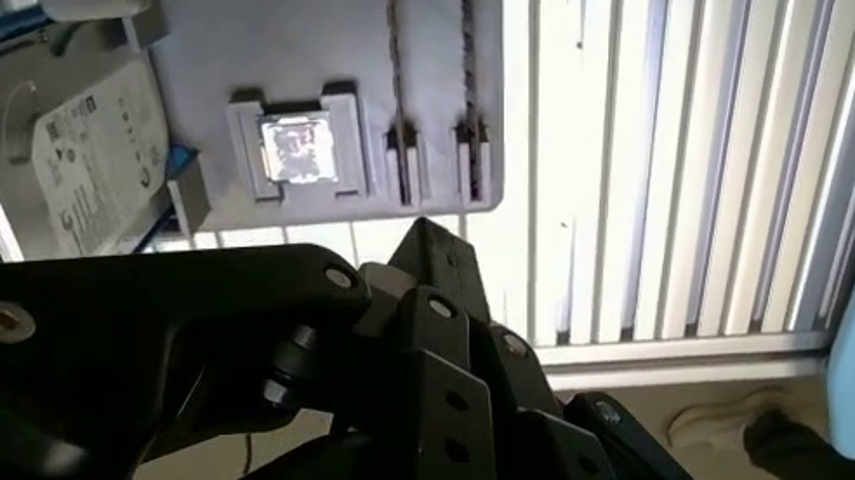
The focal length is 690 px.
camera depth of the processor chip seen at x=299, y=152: 13.7 in
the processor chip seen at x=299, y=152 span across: 1.4 in
